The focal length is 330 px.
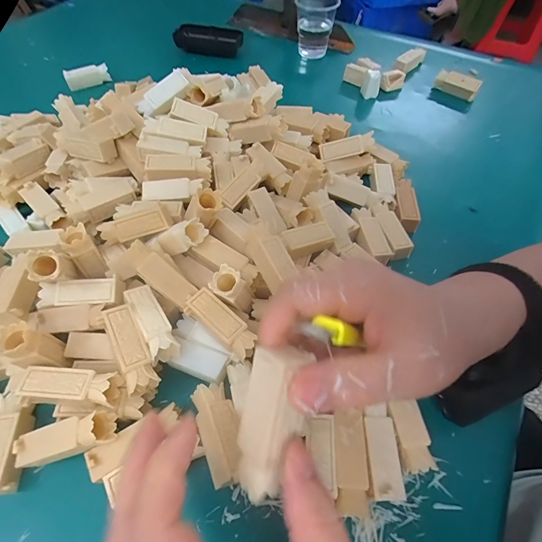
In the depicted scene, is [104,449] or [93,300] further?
[93,300]

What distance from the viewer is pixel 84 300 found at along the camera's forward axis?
0.253 m

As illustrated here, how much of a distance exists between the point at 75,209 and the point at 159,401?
0.186 m

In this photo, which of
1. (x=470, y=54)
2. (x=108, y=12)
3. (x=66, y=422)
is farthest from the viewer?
(x=108, y=12)

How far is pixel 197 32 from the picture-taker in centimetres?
56.0

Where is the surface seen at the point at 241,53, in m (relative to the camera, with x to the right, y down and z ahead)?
(-0.049, -0.368, 0.557)

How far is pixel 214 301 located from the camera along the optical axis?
25.1 centimetres

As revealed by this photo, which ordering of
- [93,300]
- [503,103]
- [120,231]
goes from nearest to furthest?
[93,300]
[120,231]
[503,103]

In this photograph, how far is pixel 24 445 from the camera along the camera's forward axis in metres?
0.213

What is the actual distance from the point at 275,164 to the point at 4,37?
104.6 centimetres

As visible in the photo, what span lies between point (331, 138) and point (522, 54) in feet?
5.981

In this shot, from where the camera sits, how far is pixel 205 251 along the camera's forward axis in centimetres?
27.8

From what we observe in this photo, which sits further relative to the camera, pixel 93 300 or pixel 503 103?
pixel 503 103

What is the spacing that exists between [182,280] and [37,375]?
114 millimetres

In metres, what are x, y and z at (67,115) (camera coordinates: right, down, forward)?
(-0.240, -0.183, 0.388)

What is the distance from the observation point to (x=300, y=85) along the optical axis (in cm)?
55.0

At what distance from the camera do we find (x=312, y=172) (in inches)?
12.05

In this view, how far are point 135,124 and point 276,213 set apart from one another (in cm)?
17.2

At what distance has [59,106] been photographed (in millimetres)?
388

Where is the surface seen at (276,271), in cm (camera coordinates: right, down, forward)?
(0.4, 0.1, 24.8)

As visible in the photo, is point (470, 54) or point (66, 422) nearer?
point (66, 422)

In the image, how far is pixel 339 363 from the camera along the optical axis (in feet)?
0.448

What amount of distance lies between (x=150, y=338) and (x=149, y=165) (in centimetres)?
16.9
